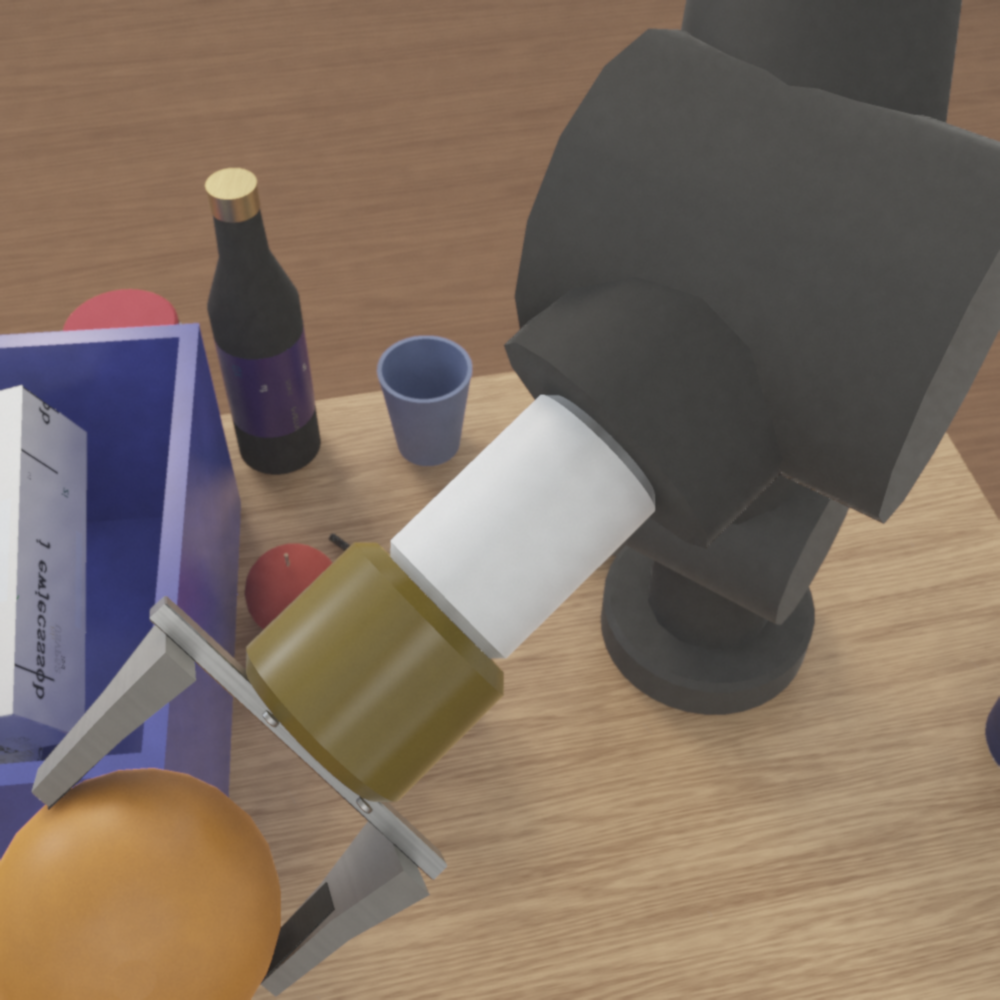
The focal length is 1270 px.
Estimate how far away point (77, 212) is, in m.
2.448
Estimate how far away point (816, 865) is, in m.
0.729
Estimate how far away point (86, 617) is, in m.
0.830
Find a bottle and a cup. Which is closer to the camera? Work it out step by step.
Bottle: at (259, 334), depth: about 80.9 cm
Cup: at (426, 378), depth: about 91.9 cm
Compare the depths: 80.9 < 91.9
Answer: bottle
